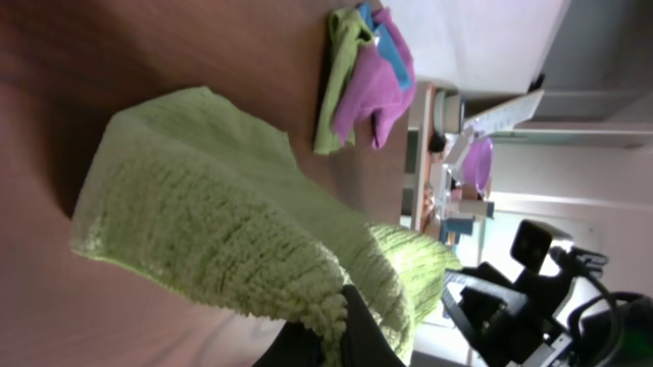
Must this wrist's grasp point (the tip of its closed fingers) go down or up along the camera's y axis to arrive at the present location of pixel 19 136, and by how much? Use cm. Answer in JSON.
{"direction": "up", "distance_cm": 6.1}

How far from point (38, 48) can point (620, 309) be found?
0.466 metres

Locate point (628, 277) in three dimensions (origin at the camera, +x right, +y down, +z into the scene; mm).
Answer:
(2632, 827, 2888)

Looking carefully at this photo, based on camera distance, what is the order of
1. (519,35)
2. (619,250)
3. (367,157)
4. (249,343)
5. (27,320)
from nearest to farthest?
1. (27,320)
2. (249,343)
3. (367,157)
4. (519,35)
5. (619,250)

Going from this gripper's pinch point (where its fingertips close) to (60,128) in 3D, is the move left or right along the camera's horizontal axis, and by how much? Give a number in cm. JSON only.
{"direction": "left", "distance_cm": 16.4}

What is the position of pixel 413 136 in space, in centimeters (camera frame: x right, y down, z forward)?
(33.9, -19.2, 132.8)

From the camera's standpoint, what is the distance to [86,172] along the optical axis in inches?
8.53

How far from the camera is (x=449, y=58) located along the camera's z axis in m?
1.078

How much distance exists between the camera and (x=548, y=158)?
10.081 feet

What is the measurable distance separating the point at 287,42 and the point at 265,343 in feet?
1.269

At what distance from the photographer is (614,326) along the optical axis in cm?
27.8

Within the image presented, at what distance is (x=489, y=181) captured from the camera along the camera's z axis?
86.23 inches

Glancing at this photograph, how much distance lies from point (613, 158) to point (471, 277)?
350.2 centimetres

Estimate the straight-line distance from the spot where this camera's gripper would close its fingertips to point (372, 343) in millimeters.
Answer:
35

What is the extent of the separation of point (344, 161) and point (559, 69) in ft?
5.668

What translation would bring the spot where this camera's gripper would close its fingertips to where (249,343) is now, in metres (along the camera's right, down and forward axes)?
(-0.096, 0.160, 0.306)

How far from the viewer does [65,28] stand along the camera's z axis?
19.8 centimetres

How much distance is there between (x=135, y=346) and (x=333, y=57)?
428 mm

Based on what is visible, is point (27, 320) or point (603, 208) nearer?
point (27, 320)

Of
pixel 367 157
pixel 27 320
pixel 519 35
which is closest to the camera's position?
pixel 27 320

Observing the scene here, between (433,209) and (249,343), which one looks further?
(433,209)

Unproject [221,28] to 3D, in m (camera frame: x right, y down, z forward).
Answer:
(-0.101, -0.147, 0.310)

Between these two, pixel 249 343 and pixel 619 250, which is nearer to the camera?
pixel 249 343

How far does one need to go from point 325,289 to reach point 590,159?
369.1 cm

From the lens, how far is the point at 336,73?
472mm

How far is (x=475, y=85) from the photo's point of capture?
1.319m

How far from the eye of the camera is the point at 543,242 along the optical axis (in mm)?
291
